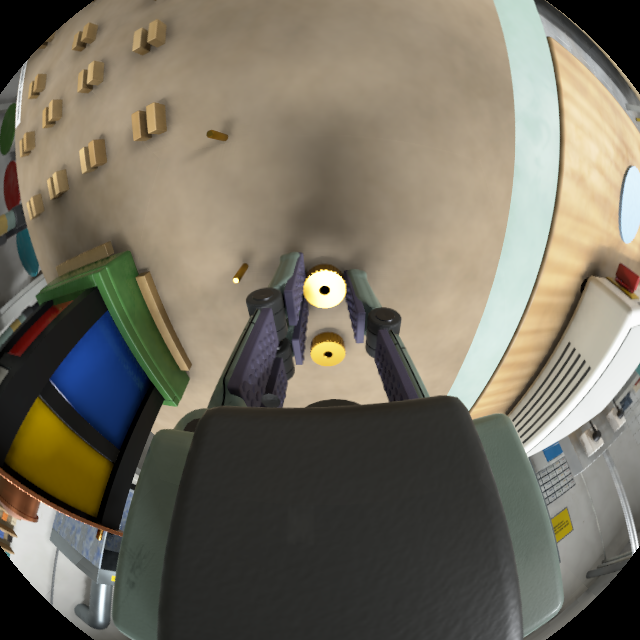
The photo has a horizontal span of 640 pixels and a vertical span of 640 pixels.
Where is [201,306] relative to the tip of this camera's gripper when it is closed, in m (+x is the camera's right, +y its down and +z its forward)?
(-0.089, 0.002, 0.025)

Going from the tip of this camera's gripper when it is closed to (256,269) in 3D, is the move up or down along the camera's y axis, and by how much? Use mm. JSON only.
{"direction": "up", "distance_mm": 19}

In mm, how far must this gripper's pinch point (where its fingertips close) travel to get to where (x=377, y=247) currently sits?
44

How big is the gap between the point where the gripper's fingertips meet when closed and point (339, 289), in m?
0.012

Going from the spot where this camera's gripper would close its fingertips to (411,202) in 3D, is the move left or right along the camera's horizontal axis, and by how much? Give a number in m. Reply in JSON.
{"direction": "right", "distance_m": 0.049}

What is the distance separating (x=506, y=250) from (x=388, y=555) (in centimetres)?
20.7

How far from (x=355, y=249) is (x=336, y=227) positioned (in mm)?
18

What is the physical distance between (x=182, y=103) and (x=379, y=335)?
16.4cm

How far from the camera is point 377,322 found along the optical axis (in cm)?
9.5

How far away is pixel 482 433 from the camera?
0.036m

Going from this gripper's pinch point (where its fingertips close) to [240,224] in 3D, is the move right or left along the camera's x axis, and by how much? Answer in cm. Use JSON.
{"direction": "left", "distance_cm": 4.9}

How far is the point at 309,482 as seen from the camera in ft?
0.054

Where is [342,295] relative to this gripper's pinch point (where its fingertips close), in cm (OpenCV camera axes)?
(1.0, -0.2, 0.9)

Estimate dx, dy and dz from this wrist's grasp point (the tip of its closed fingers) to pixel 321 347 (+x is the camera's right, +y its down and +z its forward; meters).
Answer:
(-0.002, 0.032, 0.033)

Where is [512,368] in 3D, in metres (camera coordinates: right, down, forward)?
(0.246, 0.062, 0.227)

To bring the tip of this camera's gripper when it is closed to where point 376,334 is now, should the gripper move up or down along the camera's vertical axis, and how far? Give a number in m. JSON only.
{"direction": "down", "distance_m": 0.018}

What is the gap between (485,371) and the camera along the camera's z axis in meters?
0.225

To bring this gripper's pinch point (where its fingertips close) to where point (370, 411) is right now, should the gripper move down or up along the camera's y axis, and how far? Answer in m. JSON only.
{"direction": "down", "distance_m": 0.022}

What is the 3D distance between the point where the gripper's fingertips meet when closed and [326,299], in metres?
0.010

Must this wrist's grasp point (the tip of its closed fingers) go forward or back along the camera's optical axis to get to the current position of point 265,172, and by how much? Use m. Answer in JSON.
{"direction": "back", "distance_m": 0.025}
